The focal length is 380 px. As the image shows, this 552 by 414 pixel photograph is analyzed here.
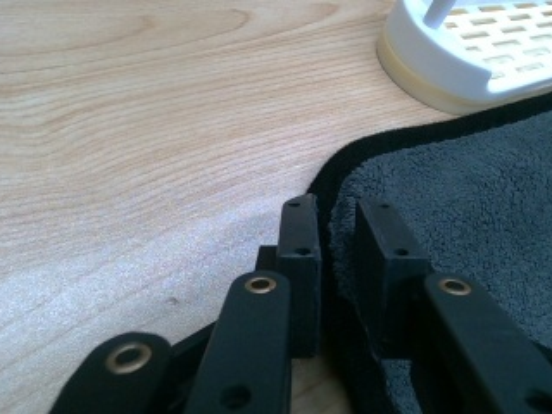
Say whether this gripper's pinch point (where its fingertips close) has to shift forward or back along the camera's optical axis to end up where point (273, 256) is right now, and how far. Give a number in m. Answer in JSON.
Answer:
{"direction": "back", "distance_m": 0.025}

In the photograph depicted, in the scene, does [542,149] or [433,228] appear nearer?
[433,228]

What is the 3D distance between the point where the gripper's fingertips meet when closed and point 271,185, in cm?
2.4

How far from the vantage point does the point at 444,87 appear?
15.2cm

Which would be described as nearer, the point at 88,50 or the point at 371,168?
the point at 371,168

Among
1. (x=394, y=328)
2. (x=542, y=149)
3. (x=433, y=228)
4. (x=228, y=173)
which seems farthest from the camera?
(x=542, y=149)

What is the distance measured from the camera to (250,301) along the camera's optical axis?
6.5 centimetres

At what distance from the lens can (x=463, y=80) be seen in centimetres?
14.7

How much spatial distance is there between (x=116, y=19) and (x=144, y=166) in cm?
7.3

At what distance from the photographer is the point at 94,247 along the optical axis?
0.10m

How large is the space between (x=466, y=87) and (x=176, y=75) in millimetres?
116

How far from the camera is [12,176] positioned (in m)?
0.11

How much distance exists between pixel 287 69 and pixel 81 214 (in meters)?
0.10

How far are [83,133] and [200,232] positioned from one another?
0.05 metres

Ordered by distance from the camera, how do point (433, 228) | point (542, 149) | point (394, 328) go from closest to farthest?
point (394, 328)
point (433, 228)
point (542, 149)

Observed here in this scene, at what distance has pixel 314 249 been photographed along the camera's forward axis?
0.249ft

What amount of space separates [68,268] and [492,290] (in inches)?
4.36

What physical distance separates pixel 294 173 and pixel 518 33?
0.517 feet

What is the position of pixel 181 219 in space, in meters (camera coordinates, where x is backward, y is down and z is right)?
(-0.112, 0.004, -0.027)

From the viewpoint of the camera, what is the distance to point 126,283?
3.93 inches

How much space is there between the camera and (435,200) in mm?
111

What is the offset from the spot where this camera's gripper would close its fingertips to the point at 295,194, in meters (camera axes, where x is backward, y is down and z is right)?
(-0.010, -0.006, -0.010)

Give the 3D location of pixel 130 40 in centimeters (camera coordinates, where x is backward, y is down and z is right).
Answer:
(-14.7, -6.4, -5.6)

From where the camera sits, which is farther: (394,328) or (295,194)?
(295,194)

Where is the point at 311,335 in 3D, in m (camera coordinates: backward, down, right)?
(-0.076, 0.026, 0.007)

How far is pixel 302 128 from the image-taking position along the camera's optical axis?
0.14 metres

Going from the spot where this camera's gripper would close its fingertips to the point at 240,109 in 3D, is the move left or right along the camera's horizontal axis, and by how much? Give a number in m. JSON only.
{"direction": "left", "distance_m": 0.030}
